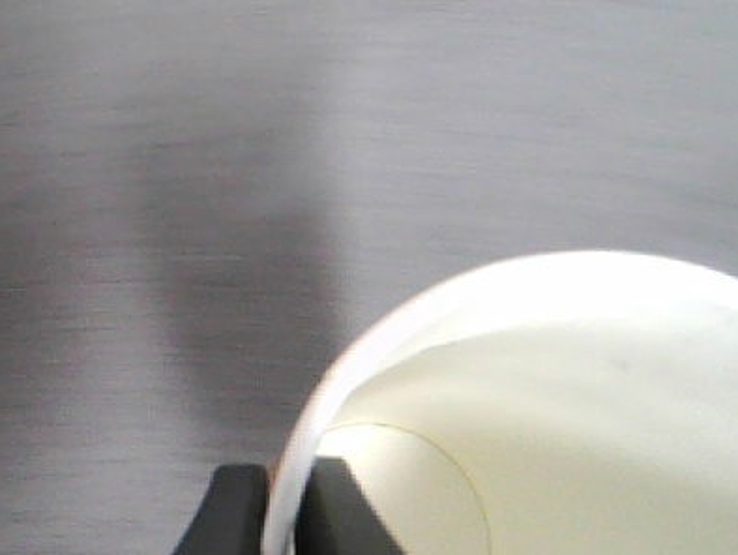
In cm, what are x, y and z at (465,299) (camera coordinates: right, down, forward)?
(1.2, 0.3, 11.7)

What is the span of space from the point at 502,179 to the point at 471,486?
0.655ft

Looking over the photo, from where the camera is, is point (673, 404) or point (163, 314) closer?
point (673, 404)

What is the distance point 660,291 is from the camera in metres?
0.118

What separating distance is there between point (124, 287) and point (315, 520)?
8.02 inches

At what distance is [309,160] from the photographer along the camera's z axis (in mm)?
331

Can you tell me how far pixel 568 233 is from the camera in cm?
36.7

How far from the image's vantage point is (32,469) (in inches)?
10.27

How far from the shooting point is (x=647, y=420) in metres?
0.135

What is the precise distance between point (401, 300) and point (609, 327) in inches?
8.02

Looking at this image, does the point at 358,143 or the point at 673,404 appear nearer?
the point at 673,404

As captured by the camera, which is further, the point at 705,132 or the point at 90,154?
the point at 705,132

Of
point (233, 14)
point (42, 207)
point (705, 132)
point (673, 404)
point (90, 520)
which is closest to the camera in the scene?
point (673, 404)

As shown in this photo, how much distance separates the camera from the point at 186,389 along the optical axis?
0.943 ft

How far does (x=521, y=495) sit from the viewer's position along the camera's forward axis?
16.3 centimetres

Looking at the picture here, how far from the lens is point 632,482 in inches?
5.51

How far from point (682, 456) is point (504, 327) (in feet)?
0.099

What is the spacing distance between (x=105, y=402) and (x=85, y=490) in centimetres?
2.7

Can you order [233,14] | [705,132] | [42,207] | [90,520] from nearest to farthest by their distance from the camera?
[90,520], [42,207], [233,14], [705,132]

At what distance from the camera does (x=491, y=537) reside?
0.176m

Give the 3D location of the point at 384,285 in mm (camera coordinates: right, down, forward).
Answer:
(6, 3, 328)

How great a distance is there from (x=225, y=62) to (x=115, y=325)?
4.17 inches

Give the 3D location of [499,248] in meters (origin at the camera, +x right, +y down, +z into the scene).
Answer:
(0.048, -0.011, 0.352)
